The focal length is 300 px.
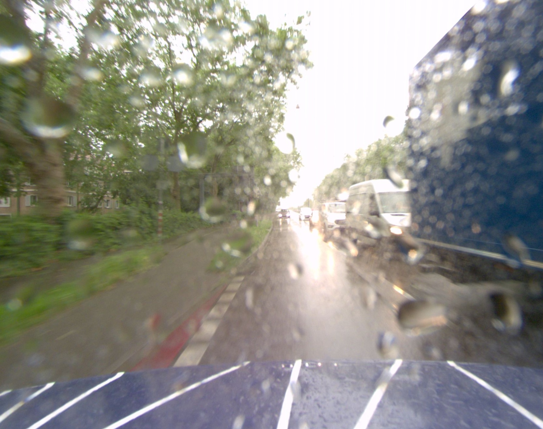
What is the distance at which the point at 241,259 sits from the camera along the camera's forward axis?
9.22 meters

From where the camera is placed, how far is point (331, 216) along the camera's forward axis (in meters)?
17.0

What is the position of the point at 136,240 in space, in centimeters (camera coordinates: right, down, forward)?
(-551, 107, 1299)

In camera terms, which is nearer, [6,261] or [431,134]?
[431,134]

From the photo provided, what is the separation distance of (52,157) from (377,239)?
9.97 metres

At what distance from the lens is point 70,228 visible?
949 cm

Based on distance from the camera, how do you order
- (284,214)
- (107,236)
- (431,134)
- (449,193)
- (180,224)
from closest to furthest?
(449,193)
(431,134)
(107,236)
(180,224)
(284,214)

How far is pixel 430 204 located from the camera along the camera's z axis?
13.9 ft

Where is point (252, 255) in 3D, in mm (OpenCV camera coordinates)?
(-591, 1451, 10789)

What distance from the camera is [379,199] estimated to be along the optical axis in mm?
9271

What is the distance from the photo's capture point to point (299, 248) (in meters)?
12.5

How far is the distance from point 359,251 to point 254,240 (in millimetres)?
4780

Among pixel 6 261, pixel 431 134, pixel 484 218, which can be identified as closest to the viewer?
pixel 484 218

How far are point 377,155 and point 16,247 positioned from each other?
64069 mm

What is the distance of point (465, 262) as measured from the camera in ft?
11.4

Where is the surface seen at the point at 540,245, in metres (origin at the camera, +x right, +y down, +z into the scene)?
(2.37, 0.28, 2.39)

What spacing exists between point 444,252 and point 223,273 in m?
5.29

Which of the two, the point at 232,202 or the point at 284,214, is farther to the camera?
the point at 284,214

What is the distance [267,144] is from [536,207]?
2865 centimetres

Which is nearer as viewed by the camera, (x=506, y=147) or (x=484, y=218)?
(x=506, y=147)

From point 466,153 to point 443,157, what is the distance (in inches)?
19.4

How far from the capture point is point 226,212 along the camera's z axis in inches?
1377

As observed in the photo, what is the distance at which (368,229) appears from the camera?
32.5 feet
